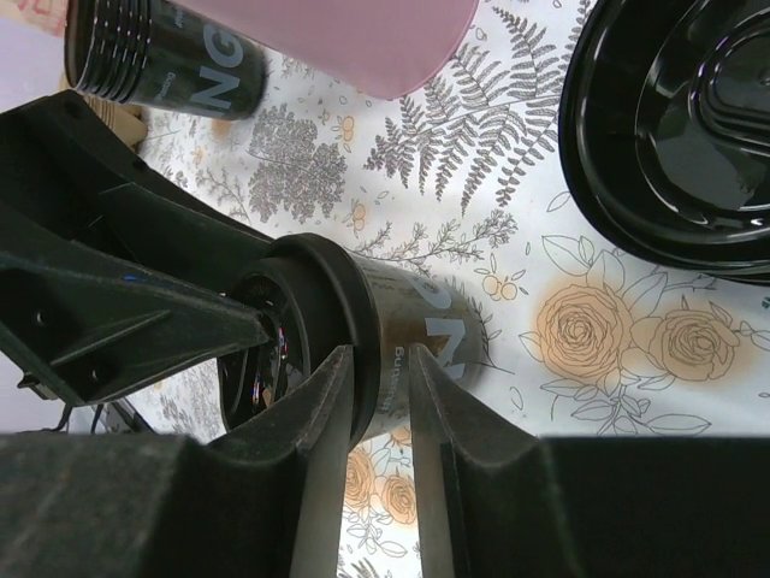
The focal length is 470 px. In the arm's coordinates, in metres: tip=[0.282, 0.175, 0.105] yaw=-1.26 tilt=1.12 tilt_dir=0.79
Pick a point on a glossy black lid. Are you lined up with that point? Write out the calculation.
Glossy black lid: at (664, 119)
Where the gripper would land if it went straight down: (525, 344)
Offset right in the picture ~ 0.074 m
Offset up in the picture ~ 0.063 m
Picture right, in the arm's axes = (cos(yaw), sin(yaw)) = (cos(-1.26), sin(-1.26)) = (0.306, -0.952)
Picture up, in the arm's axes = (-sin(yaw), cos(yaw)) = (0.952, 0.306)
Move = offset right * picture right + offset up * picture up = 0.074 * (0.306, -0.952) + 0.063 * (0.952, 0.306) = (0.083, -0.051) m
Goal = tip + move = (0.282, 0.175) + (0.083, -0.051) = (0.365, 0.124) m
Length of the move = sqrt(0.083**2 + (-0.051)**2) = 0.097 m
Lined up (within 0.02 m)? 0.097 >= 0.02, so no
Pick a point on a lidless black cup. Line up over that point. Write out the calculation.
Lidless black cup: at (148, 53)
Where the gripper would land if it went straight down: (525, 344)
Offset right in the picture ~ -0.209 m
Offset up in the picture ~ 0.182 m
Picture right, in the arm's axes = (cos(yaw), sin(yaw)) = (cos(-1.26), sin(-1.26)) = (0.306, -0.952)
Picture up, in the arm's axes = (-sin(yaw), cos(yaw)) = (0.952, 0.306)
Move = offset right * picture right + offset up * picture up = -0.209 * (0.306, -0.952) + 0.182 * (0.952, 0.306) = (0.109, 0.255) m
Goal = tip + move = (0.282, 0.175) + (0.109, 0.255) = (0.391, 0.430) m
Length of the move = sqrt(0.109**2 + 0.255**2) = 0.277 m
Lined up already (within 0.02 m)? 0.277 >= 0.02, so no
